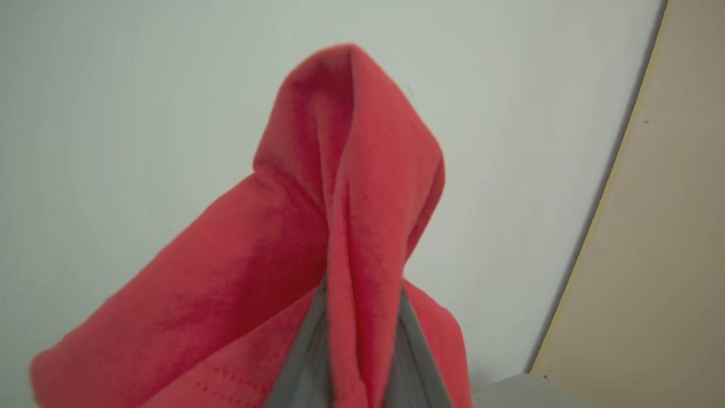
please estimate depth for the point at (514, 38)
Answer:
475 millimeters
Depth estimate for the point at (454, 261), please.
Answer:
504 millimeters
Which one is deeper in the image, the point at (556, 102) or the point at (418, 30)?
Answer:
the point at (556, 102)
Camera-to-point at (454, 239) range?
Answer:
492 millimeters
Work out how far the point at (219, 42) is from the camera's viewpoint.
Answer:
276 millimeters
distance camera the point at (384, 24)
Answer:
352 millimeters
